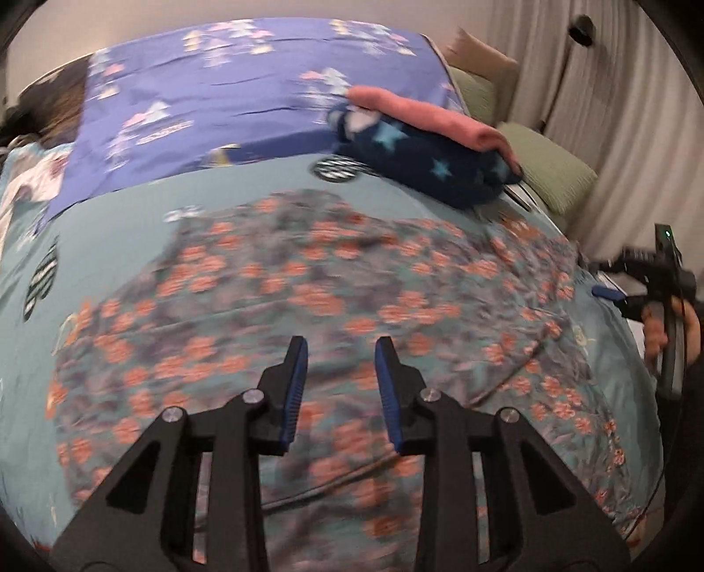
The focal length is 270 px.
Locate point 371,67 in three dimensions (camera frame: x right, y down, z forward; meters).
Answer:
(0.114, -0.786, 0.782)

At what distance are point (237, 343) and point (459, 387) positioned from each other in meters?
0.147

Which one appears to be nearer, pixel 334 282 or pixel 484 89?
pixel 334 282

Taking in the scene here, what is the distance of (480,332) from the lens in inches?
7.53

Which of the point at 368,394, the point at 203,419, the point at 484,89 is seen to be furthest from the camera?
the point at 484,89

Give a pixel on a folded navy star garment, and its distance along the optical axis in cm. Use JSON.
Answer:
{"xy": [431, 172], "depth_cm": 31.4}

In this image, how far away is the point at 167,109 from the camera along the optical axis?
1.890 feet

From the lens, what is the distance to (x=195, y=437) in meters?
0.061

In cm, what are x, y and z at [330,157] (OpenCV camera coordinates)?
(-1.7, -20.4, 42.6)

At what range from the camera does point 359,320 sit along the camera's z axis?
0.605 feet

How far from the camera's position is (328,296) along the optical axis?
0.199 m

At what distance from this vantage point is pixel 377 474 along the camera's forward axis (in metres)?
0.113

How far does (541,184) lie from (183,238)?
115.4 centimetres

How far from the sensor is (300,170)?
36.2 centimetres

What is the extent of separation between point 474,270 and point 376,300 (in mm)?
114

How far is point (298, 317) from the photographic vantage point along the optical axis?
0.594 feet

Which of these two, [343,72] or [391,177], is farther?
[343,72]

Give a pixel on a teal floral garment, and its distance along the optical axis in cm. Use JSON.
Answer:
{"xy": [335, 282], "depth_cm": 21.2}

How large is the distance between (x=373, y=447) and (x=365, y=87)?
1.527ft

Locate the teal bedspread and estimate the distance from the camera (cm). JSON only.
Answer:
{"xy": [132, 211], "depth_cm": 28.4}

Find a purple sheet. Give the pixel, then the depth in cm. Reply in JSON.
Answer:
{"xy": [220, 88], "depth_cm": 62.2}
